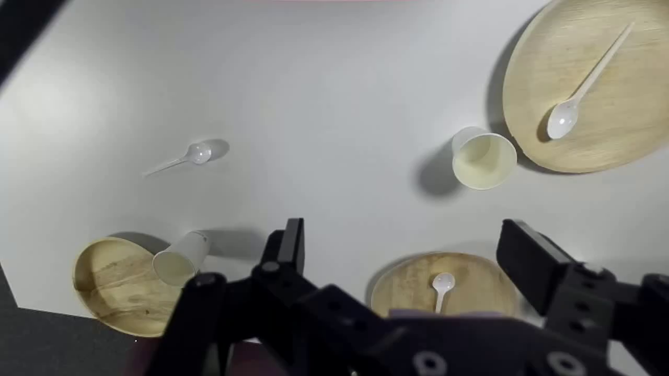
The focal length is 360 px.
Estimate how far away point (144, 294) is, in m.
0.78
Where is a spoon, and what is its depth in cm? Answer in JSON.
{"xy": [563, 118], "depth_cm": 50.5}
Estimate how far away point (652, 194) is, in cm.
53.5
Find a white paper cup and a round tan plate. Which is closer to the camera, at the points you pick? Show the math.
White paper cup: at (484, 152), depth ≈ 54.4 cm
Round tan plate: at (124, 294), depth ≈ 78.3 cm
Comparison: 54.4 < 78.3
Closer to the camera: white paper cup
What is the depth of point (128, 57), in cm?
57.1
